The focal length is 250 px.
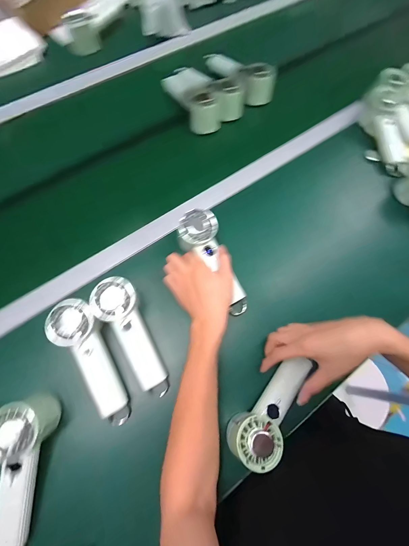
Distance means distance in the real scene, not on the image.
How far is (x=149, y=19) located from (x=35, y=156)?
0.452 meters

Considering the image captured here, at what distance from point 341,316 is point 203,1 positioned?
96.0 cm

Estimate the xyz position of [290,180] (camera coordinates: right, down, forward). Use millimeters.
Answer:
(213, -230, 618)

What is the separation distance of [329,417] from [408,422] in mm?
1084

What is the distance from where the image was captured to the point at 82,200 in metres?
0.694

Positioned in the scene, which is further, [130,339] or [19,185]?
[19,185]

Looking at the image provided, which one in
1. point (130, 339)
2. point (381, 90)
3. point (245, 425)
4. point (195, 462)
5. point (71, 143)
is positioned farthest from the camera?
point (71, 143)

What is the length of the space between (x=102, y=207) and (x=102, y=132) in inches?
8.05

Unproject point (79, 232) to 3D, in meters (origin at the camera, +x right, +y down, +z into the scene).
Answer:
(-0.347, -0.113, 0.693)

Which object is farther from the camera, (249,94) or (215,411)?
(249,94)

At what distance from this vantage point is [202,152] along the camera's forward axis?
0.717 meters

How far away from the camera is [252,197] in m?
0.696

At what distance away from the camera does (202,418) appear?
0.326 meters

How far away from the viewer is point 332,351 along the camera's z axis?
12.67 inches

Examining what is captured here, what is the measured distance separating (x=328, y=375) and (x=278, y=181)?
485 millimetres

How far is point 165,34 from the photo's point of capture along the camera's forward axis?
666mm

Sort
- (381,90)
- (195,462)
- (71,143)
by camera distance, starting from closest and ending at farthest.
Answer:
(195,462) < (381,90) < (71,143)

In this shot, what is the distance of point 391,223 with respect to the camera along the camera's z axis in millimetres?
527

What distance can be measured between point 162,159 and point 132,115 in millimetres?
142

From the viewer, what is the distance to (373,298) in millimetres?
555

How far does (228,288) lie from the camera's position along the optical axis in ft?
1.328

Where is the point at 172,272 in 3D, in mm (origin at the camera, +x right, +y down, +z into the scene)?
(-54, -1, 419)

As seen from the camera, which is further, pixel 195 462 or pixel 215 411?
pixel 215 411
